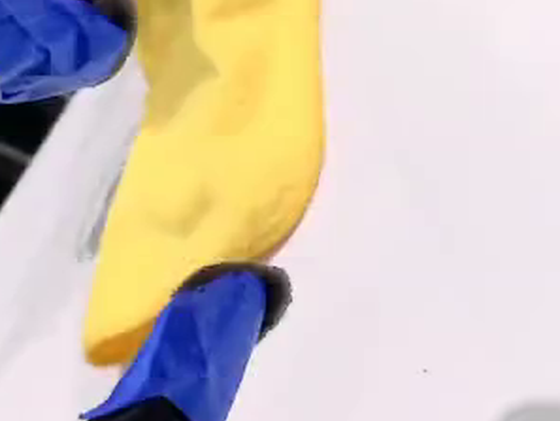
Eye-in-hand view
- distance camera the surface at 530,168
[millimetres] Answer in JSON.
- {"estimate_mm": 196}
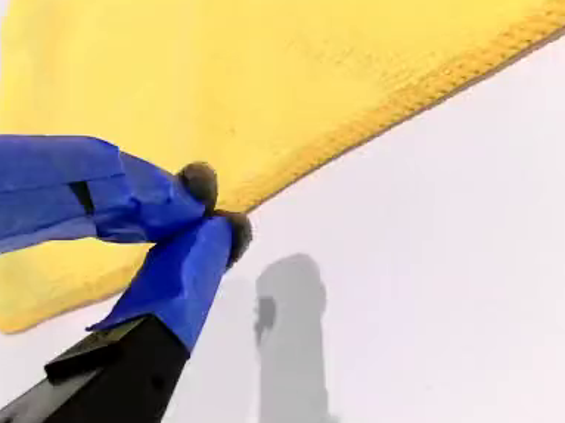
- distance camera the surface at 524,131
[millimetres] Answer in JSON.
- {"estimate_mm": 130}
